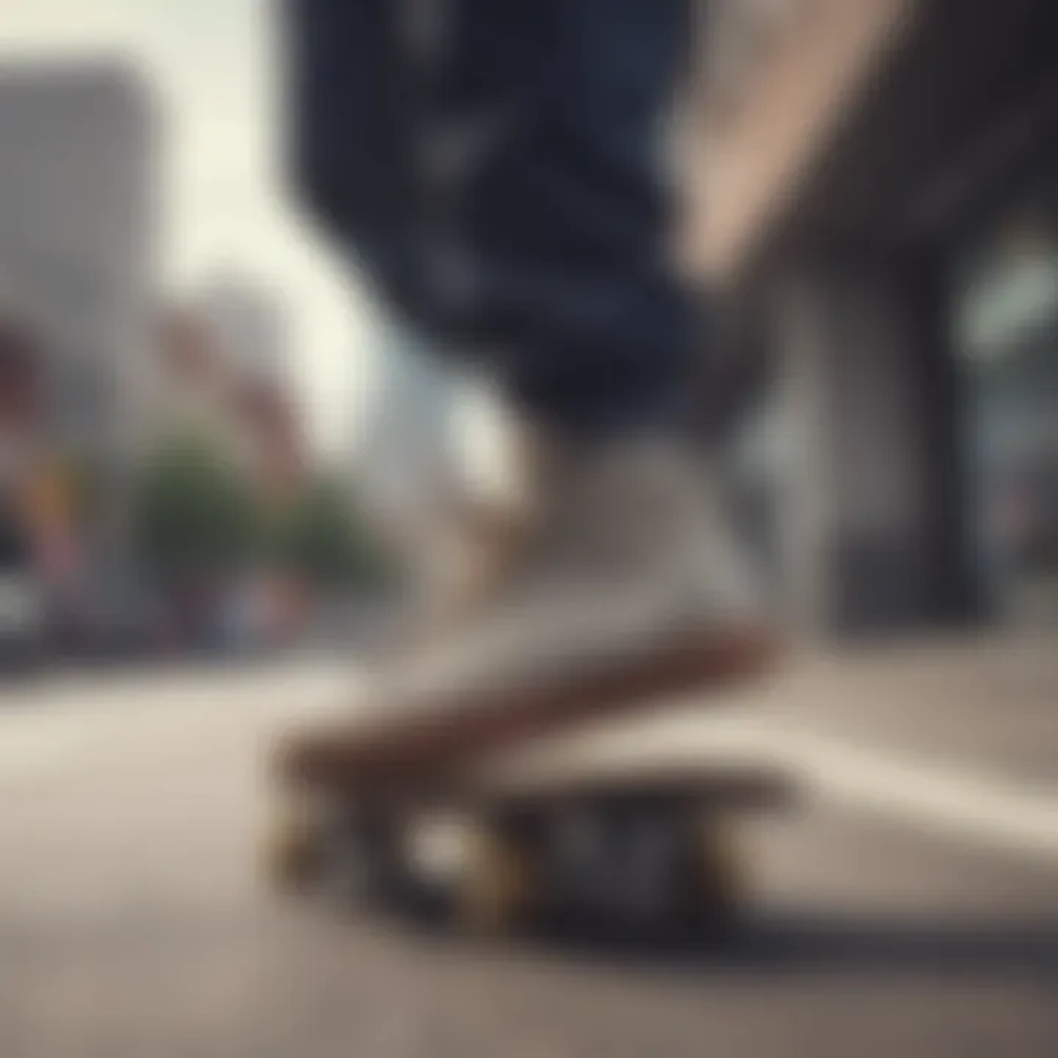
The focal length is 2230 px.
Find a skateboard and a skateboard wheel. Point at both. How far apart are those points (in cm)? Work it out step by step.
Skateboard: at (535, 836), depth ≈ 137.3 cm
Skateboard wheel: at (294, 845), depth ≈ 153.7 cm
Offset across the image ≈ 16.8 cm
Depth offset = 153.7 - 137.3 = 16.4 cm
Distance = √(offset across the image² + depth offset²) = √(16.8² + 16.4²) = 23.5 cm
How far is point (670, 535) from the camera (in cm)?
140.1
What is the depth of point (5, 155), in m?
1.24
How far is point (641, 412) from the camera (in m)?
1.43
